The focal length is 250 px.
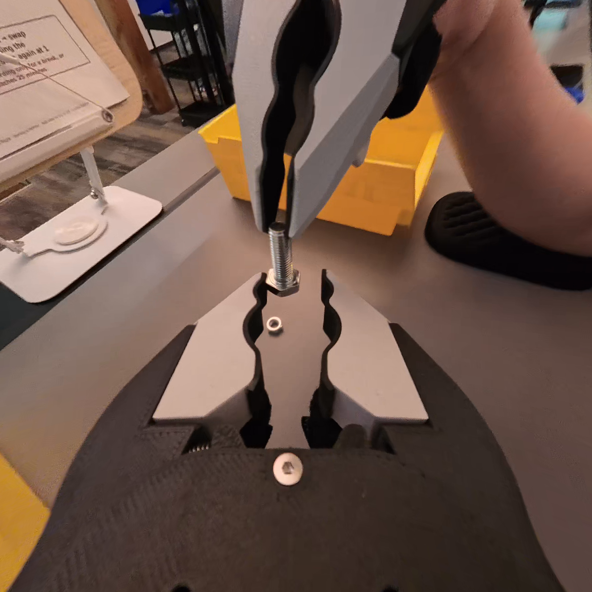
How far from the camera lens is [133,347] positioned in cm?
27.5

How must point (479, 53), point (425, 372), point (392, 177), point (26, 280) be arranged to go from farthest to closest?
point (26, 280) → point (392, 177) → point (479, 53) → point (425, 372)

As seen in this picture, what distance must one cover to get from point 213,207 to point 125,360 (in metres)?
0.26

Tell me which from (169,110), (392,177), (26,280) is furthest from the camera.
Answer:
(169,110)

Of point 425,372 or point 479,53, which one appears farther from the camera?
point 479,53

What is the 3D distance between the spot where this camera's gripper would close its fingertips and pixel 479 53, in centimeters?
18.6

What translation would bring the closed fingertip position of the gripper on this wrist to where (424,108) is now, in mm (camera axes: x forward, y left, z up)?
(212, -189, 260)

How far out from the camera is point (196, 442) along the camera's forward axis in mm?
62

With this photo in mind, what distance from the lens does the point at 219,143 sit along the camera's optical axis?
12.86 inches

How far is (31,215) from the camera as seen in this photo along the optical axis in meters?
1.72

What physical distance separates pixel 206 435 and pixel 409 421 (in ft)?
0.17

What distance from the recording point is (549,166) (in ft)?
0.68

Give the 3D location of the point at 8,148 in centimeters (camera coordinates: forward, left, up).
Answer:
(24.2, 28.1, 14.4)

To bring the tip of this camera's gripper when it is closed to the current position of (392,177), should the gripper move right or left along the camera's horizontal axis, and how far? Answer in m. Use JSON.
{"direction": "right", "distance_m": 0.102}

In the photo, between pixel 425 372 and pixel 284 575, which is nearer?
pixel 284 575

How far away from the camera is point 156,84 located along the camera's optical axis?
2349mm

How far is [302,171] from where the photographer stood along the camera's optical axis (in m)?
0.09

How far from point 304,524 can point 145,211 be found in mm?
477

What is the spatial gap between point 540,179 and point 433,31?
0.20 metres

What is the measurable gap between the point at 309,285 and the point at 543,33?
129.5cm

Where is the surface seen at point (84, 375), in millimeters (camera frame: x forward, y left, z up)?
(260, 221, -83)

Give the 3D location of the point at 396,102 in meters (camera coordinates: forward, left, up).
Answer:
(0.110, -0.045, 0.085)

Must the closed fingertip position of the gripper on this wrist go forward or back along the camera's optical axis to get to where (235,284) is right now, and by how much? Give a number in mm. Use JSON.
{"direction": "forward", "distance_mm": 161}

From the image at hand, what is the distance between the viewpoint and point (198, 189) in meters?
0.44

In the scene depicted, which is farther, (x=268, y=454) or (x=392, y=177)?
(x=392, y=177)

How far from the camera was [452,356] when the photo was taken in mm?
241
